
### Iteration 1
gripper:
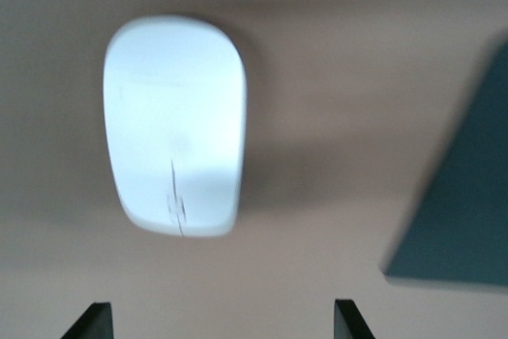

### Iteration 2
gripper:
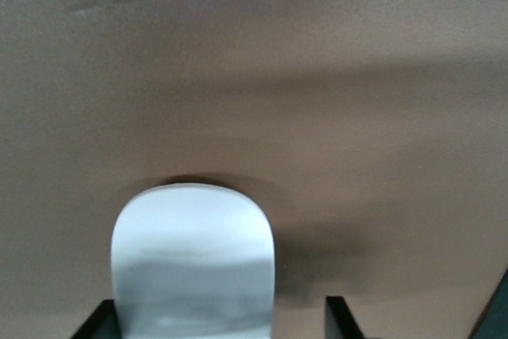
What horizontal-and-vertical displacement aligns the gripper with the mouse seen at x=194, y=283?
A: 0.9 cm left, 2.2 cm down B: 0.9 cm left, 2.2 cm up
B
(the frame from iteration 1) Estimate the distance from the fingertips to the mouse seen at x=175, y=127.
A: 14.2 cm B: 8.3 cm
B
